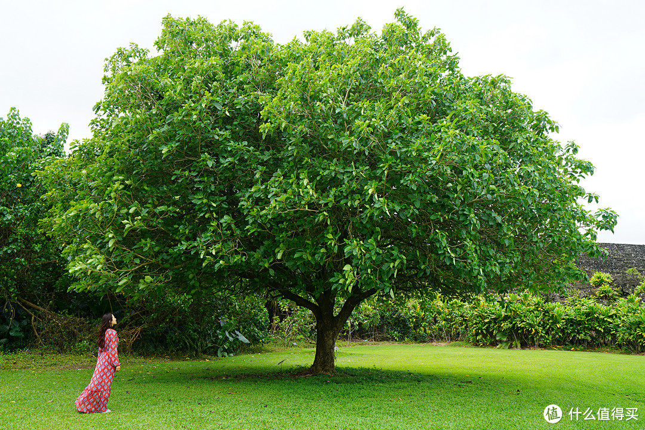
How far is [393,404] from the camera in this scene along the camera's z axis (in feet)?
22.9

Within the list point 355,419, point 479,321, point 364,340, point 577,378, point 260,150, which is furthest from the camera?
point 364,340

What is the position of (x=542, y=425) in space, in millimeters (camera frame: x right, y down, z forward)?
(2839, 2715, 5785)

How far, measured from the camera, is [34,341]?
516 inches

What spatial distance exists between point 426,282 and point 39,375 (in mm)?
8536

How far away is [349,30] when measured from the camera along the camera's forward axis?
9070 millimetres

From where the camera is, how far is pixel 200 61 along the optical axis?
758cm

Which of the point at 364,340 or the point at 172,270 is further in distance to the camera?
the point at 364,340

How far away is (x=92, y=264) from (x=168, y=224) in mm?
1487

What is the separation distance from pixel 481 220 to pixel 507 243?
61 centimetres

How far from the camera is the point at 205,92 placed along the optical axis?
712 cm

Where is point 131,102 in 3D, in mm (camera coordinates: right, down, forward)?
(-3312, -1948, 7762)

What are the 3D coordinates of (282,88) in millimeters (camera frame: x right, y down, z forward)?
(-639, -2002, 7109)

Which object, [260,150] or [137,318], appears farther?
[137,318]

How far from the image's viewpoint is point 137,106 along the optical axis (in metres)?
7.91

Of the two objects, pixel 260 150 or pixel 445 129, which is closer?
pixel 445 129

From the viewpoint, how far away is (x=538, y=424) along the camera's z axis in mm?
5812

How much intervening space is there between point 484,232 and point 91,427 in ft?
20.8

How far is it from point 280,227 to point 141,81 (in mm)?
3656

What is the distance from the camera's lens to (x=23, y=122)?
12922 mm

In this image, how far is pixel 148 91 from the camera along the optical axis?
25.8 ft

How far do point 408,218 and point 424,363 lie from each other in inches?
280

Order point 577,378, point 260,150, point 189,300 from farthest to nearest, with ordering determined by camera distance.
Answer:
1. point 189,300
2. point 577,378
3. point 260,150
